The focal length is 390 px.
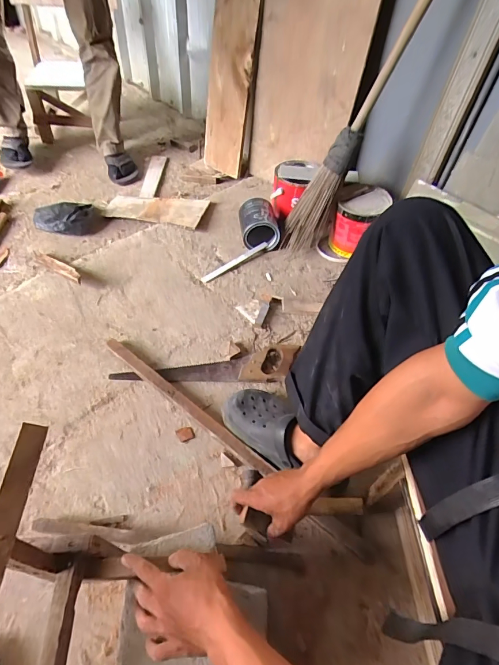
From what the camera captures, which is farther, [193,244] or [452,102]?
[193,244]

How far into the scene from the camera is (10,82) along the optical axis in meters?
1.228

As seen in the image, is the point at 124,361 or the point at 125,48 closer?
the point at 124,361

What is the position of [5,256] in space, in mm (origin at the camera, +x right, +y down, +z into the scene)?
(-721, -226, 1143)

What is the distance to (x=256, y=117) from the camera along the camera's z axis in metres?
1.390

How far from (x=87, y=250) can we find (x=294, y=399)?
0.837 meters

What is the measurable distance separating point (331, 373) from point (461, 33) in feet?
3.122

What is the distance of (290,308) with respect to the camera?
1.015m

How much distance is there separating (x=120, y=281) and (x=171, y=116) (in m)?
1.159

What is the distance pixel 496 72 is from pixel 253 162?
82.5cm

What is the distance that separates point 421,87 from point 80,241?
3.458ft

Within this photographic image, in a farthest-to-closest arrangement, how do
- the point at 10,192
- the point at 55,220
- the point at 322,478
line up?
the point at 10,192, the point at 55,220, the point at 322,478

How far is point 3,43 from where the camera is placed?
1097 mm

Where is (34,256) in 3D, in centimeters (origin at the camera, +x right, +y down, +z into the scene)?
(-63.2, -22.2, 113.6)

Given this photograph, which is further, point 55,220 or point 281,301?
point 55,220

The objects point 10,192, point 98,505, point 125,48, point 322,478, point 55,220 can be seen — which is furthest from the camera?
point 125,48

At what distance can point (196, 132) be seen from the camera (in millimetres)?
1777

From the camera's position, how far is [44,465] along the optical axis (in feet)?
2.453

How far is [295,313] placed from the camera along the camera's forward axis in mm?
1006

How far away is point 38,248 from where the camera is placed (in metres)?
1.165

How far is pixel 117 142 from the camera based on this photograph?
1425 millimetres

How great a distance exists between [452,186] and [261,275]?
0.555m

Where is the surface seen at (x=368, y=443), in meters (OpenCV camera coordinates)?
(0.135, 0.126, 0.439)
